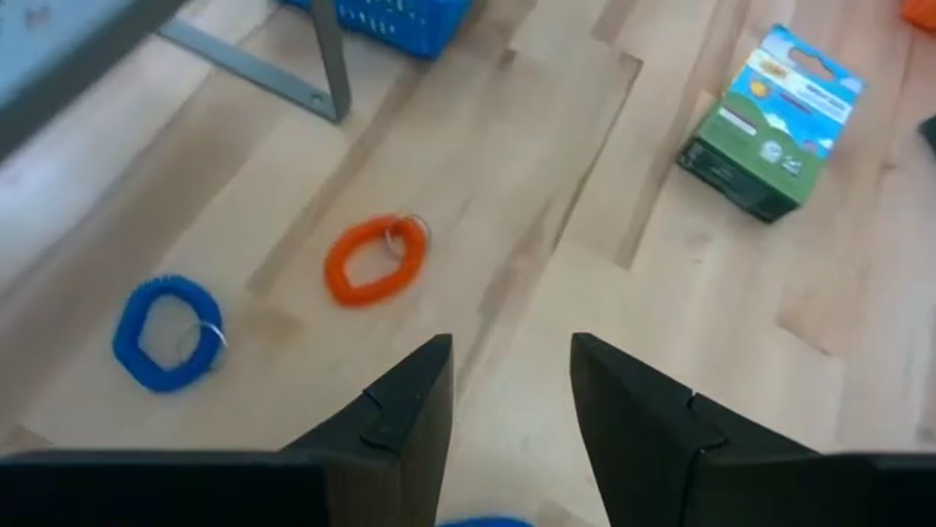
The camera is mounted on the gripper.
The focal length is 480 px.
How far do the arm's fingertips sit from the green card box located at (x=770, y=125)? In cm, please. Just the number.

26.7

